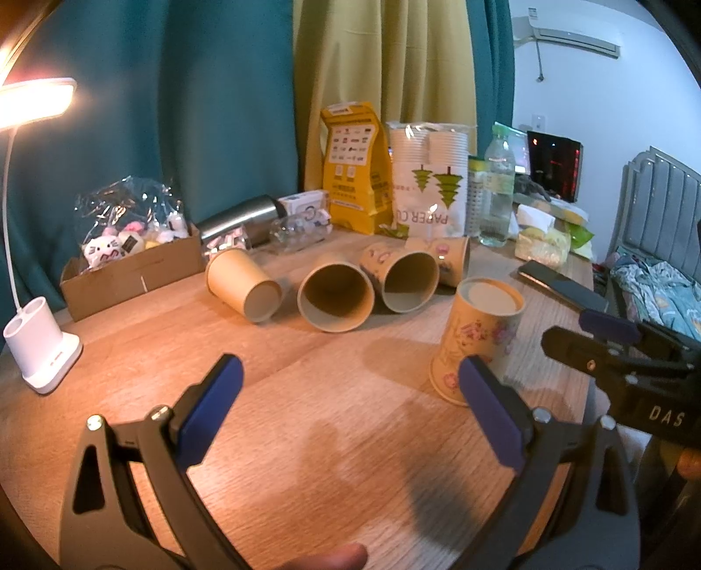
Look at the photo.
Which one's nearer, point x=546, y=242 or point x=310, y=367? Between point x=546, y=242 and point x=310, y=367, the one more in the foreground is point x=310, y=367.
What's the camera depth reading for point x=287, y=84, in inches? From the lens, point x=287, y=84 is about 17 in away.
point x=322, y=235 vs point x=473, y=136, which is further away Between point x=322, y=235 and point x=473, y=136, the more distant from the lens is point x=473, y=136.
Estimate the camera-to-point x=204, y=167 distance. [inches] Point x=204, y=167 has a depth from the camera of 16 in.
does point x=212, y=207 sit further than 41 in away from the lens No
